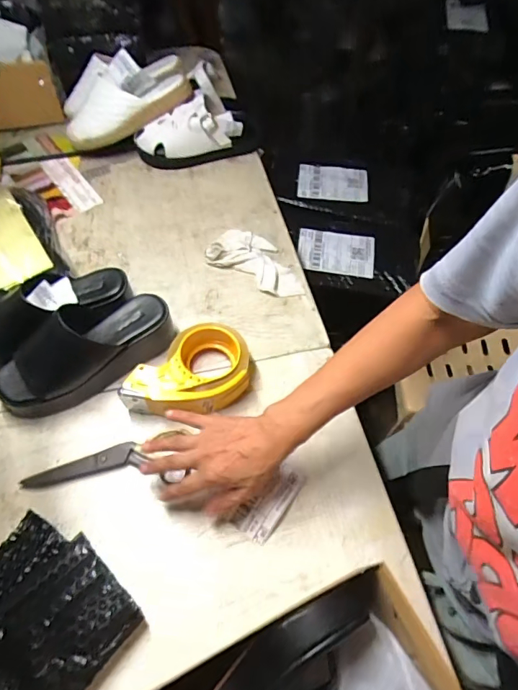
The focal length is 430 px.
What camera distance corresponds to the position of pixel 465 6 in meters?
1.105

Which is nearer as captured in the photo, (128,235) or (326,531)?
(326,531)

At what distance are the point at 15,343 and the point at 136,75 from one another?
1.663 feet

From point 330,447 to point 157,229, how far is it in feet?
1.500

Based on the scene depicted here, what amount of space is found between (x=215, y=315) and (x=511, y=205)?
0.457m

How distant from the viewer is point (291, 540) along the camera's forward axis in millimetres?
493

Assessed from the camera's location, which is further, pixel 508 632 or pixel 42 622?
pixel 42 622

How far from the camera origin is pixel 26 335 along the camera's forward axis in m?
0.531

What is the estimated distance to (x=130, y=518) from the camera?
1.657ft

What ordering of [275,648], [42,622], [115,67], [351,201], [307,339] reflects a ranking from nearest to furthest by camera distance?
[275,648] → [42,622] → [307,339] → [115,67] → [351,201]

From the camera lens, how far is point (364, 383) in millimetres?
407

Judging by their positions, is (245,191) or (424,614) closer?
(424,614)

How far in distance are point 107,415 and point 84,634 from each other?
240 millimetres

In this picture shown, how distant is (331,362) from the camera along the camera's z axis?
1.382 ft

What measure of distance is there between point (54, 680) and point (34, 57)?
929 millimetres

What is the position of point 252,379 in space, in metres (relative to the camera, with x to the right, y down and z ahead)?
(-0.009, 0.048, 0.597)

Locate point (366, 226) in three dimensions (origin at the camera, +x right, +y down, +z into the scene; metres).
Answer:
(0.229, -0.253, 0.909)

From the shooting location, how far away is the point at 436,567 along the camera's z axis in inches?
20.34

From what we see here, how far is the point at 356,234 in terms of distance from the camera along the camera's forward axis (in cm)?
87.5

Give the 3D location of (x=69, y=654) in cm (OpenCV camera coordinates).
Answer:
(-18.0, 29.5, 40.8)

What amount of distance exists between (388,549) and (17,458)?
461 millimetres

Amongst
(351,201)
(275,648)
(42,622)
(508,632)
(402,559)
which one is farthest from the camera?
(351,201)

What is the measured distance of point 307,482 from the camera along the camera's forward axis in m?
0.528
